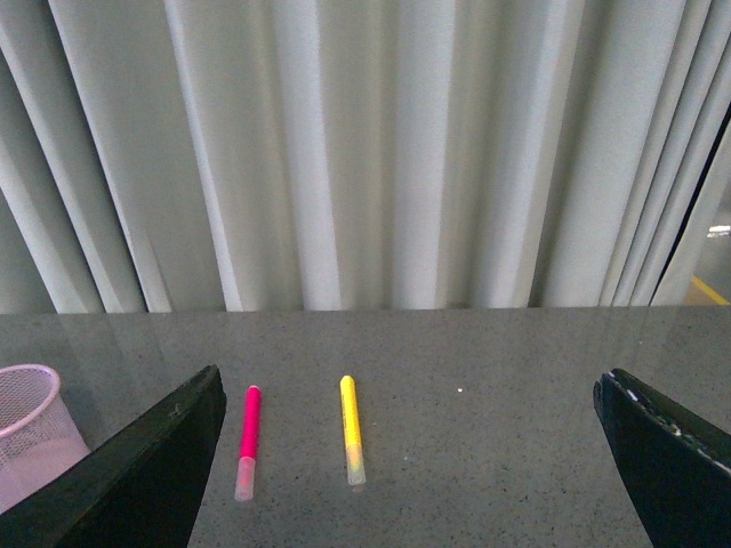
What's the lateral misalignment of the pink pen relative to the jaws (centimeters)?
12.4 cm left
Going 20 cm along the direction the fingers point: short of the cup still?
no
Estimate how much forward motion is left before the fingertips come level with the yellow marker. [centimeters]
~22.3 cm
